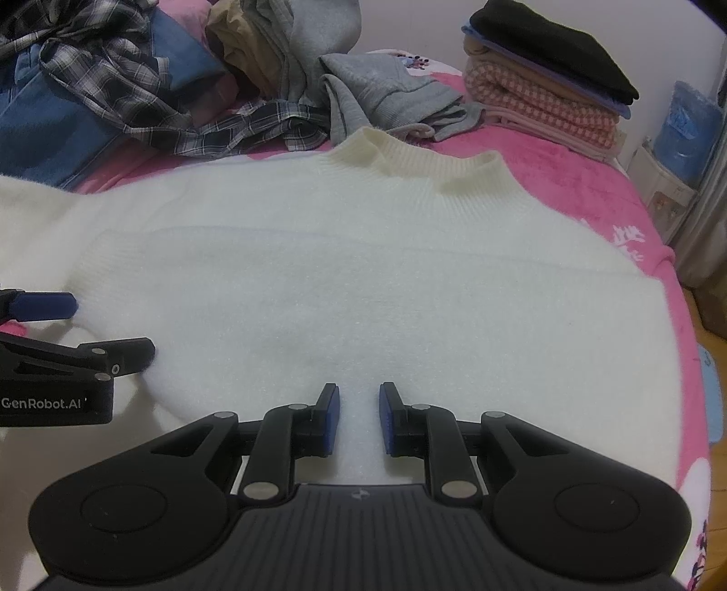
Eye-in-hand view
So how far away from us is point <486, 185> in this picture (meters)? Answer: 0.239 m
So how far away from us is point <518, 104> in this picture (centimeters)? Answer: 36.3 cm
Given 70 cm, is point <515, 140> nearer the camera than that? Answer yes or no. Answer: yes
